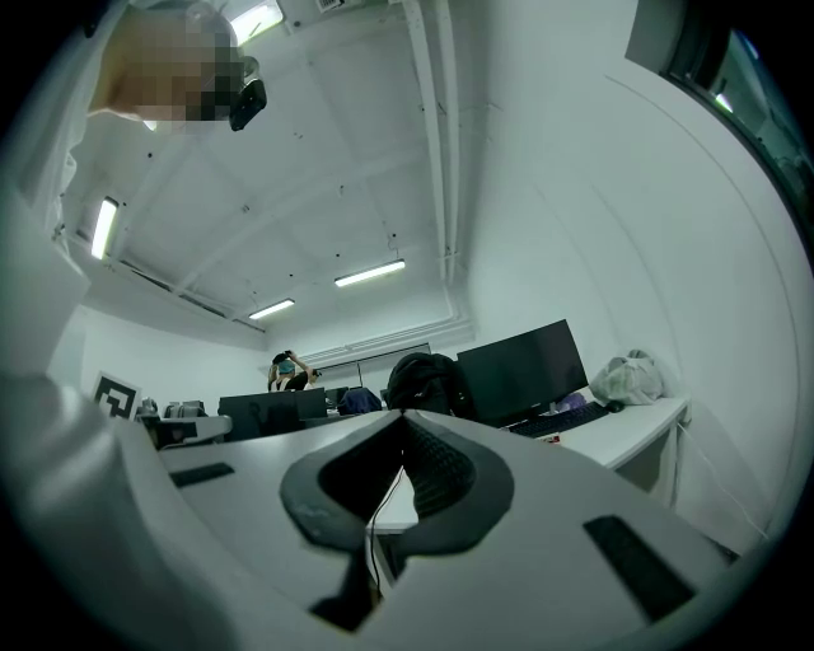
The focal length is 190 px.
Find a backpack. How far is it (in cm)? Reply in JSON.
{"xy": [429, 379], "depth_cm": 68.7}
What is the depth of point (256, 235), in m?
2.121
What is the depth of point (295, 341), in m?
4.311
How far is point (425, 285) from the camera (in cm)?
393.4
